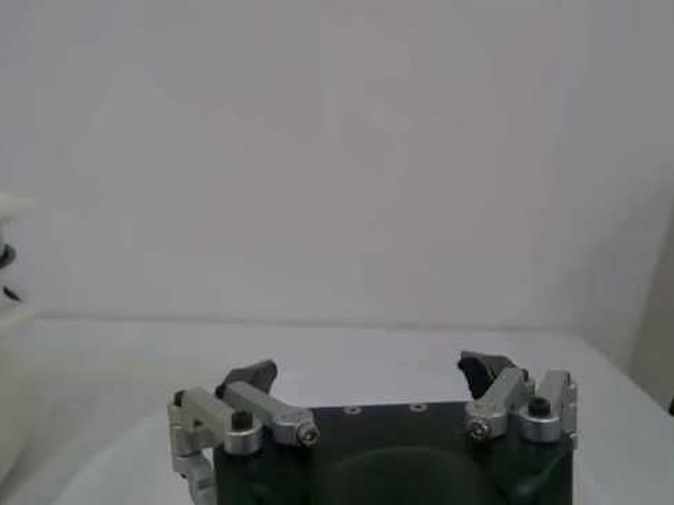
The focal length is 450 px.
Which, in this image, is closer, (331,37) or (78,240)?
(331,37)

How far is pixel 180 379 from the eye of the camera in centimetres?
45.5

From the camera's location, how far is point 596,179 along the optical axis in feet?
1.724

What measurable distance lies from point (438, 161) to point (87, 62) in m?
0.428

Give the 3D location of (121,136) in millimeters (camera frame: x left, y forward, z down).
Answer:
(262, 554, -140)

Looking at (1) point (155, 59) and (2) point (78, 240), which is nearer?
(1) point (155, 59)

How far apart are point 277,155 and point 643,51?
0.423m

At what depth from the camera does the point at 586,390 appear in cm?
43.8

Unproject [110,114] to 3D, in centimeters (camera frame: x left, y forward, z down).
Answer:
(27.2, 54.8, -16.5)

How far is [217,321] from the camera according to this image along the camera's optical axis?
60.9cm

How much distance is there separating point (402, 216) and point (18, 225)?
0.493 metres

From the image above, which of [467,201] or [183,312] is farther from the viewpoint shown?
[183,312]

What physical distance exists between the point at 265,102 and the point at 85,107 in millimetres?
219

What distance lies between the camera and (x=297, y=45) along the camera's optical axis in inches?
20.19

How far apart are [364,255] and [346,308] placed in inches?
2.95

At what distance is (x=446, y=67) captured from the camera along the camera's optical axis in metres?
0.507

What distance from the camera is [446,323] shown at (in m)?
0.588

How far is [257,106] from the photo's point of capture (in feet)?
1.749

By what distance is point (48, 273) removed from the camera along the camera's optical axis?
23.90 inches

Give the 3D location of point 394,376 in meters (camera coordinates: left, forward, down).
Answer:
(-0.059, 0.461, 0.128)

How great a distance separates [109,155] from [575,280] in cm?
60.0
